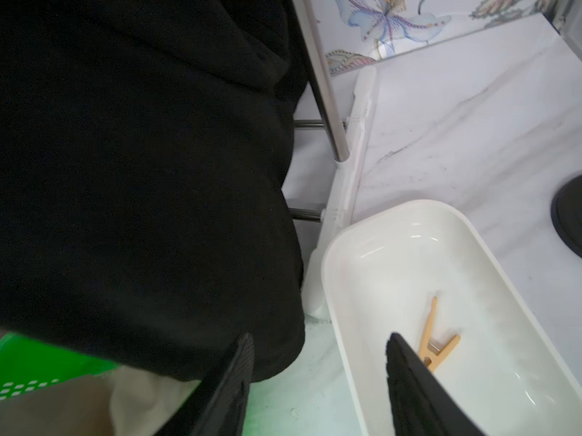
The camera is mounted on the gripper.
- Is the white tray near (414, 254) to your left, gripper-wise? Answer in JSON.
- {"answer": false}
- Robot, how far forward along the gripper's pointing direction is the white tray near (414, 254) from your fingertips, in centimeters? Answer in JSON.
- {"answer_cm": 19.1}
